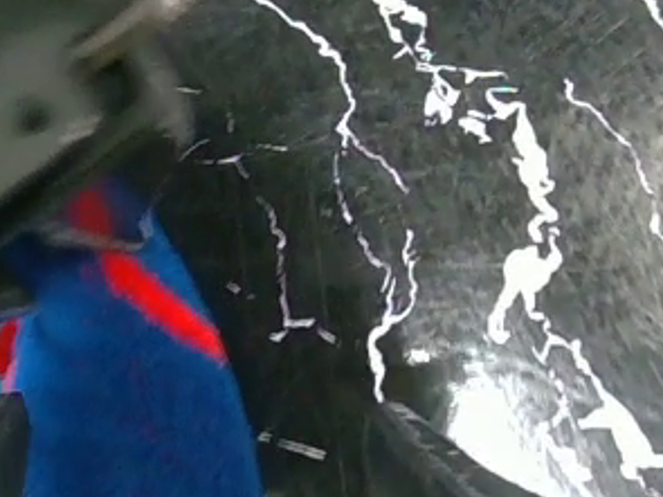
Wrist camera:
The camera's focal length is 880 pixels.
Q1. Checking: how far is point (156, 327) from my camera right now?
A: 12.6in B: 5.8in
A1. B

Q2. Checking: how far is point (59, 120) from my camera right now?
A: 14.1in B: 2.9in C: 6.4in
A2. B

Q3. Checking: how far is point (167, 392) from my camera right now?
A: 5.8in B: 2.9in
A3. A

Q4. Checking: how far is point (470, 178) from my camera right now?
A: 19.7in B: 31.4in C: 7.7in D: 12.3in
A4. C

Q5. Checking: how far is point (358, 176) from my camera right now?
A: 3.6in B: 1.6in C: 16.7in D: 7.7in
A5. D

